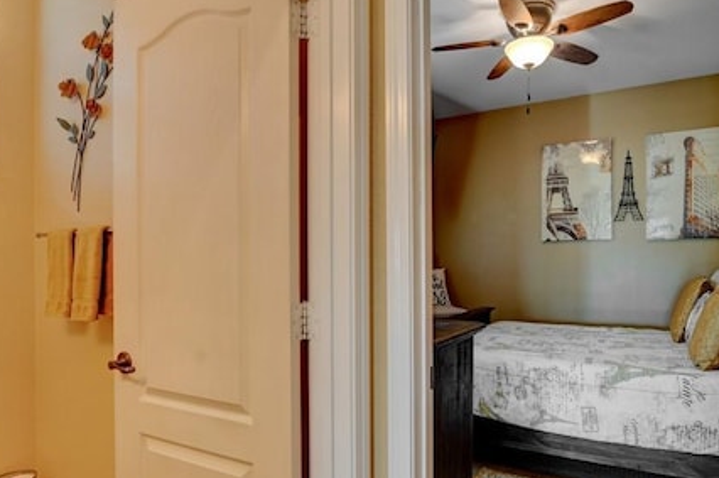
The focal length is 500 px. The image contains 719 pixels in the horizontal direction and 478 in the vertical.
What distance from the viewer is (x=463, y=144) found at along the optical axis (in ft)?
17.4

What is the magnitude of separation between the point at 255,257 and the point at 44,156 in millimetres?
1495

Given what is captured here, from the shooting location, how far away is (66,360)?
2179mm

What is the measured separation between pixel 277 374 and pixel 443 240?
14.1 ft

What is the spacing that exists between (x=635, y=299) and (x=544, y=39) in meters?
2.65

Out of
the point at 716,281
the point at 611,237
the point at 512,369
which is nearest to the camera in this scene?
the point at 512,369

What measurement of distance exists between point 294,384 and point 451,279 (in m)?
4.21

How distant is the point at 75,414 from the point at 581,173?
14.1 feet

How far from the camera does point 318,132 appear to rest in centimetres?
135

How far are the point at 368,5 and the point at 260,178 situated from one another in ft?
1.76

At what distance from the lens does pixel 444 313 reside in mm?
4422

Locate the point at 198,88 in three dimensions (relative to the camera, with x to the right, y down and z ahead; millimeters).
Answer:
(-469, -436, 1517)

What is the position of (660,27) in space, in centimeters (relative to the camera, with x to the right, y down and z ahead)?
(195, -135, 322)

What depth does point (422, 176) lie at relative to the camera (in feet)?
4.27

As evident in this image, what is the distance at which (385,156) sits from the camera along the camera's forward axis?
1.32 meters

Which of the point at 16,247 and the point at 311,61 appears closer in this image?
the point at 311,61

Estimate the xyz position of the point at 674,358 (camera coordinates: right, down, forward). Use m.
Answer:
(1.82, 0.69, 2.77)

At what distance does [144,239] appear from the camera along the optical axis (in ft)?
5.34

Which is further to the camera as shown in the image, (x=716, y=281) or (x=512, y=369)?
(x=716, y=281)

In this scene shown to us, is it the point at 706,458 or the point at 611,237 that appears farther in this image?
the point at 611,237

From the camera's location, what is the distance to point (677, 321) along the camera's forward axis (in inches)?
135

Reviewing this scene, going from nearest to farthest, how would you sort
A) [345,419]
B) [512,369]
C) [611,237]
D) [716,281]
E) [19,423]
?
[345,419] < [19,423] < [512,369] < [716,281] < [611,237]

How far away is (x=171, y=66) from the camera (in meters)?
1.59
